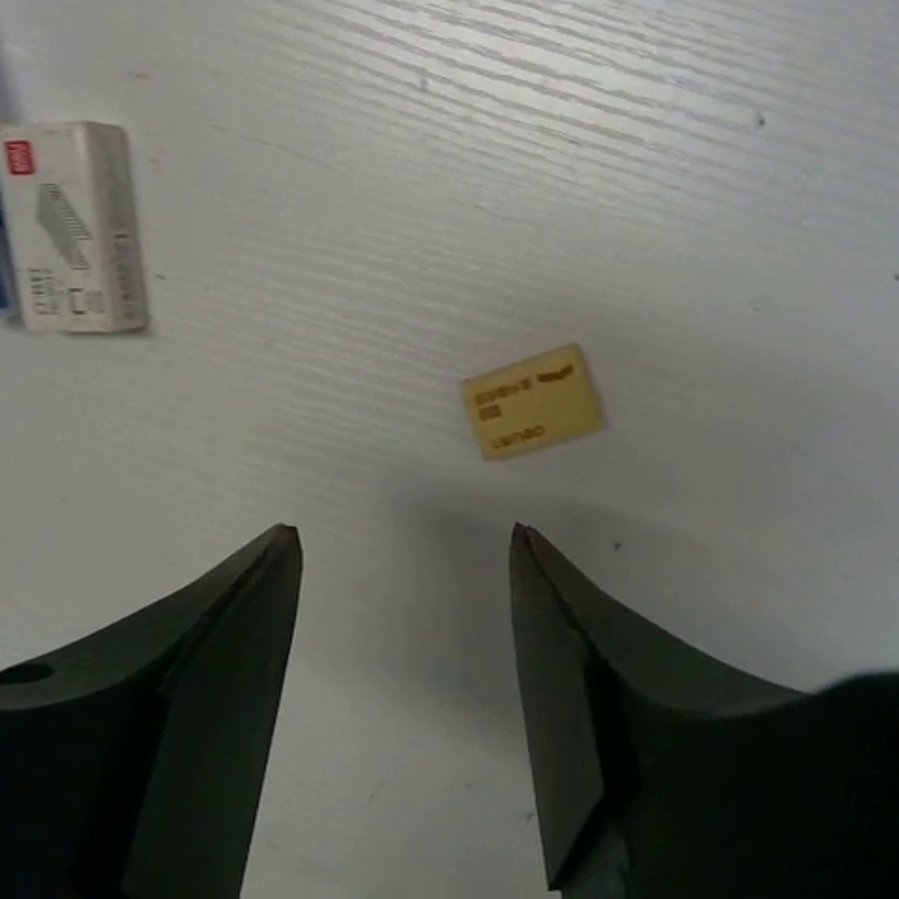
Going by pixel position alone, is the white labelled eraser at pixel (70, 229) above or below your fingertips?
above
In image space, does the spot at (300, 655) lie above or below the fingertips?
below
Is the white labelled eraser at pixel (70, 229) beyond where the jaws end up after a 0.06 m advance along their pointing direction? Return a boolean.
true
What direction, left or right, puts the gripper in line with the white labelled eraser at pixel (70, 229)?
left
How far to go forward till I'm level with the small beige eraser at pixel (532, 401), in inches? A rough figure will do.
2
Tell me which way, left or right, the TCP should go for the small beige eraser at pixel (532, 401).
right
